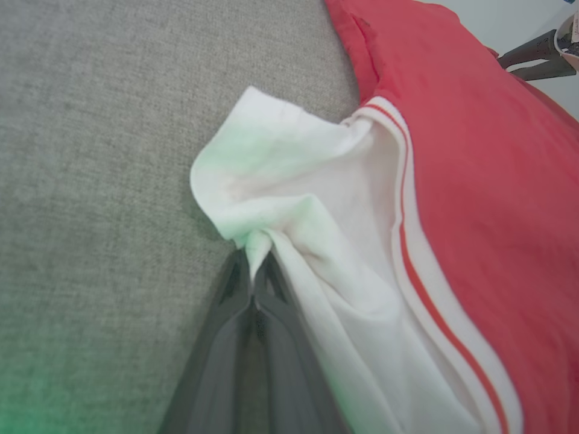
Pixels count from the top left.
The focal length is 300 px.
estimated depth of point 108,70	8.9 centimetres
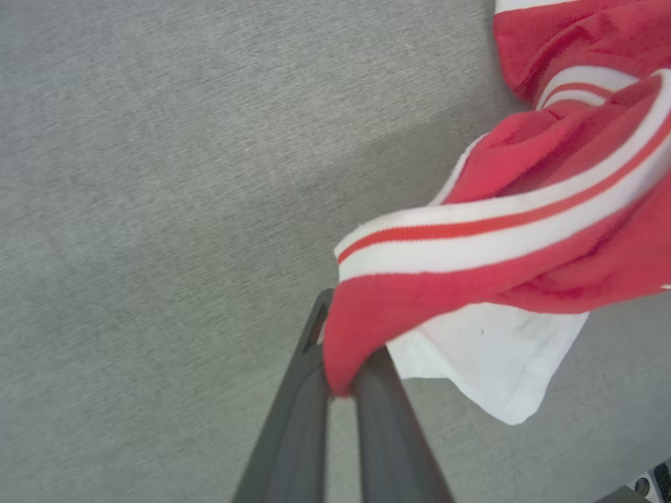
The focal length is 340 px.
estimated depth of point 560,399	18.4 centimetres
